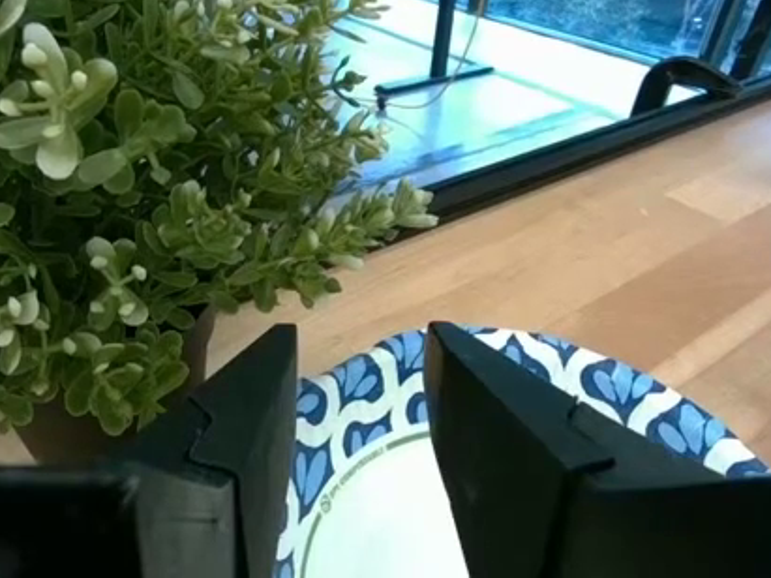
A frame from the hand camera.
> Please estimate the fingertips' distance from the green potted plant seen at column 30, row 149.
Close to 6.6 centimetres.
